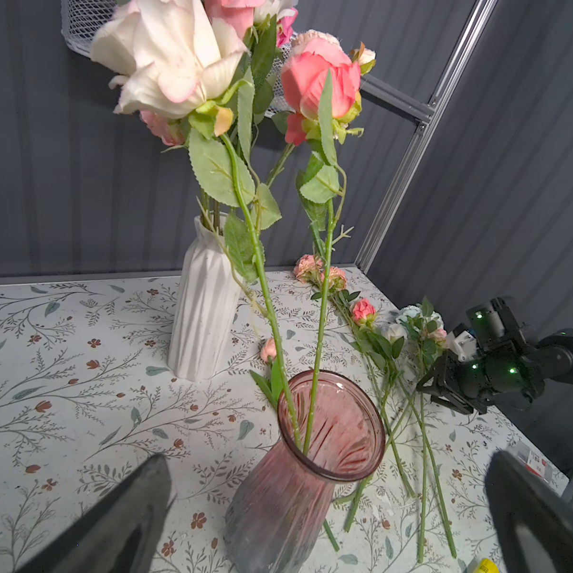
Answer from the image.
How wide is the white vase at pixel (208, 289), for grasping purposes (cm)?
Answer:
7.6 cm
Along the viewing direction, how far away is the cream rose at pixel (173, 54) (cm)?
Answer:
16.6 cm
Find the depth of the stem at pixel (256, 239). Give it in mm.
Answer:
225 mm
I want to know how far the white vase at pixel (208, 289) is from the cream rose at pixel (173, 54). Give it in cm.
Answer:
28.6 cm
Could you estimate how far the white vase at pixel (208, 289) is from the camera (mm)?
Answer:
416 mm
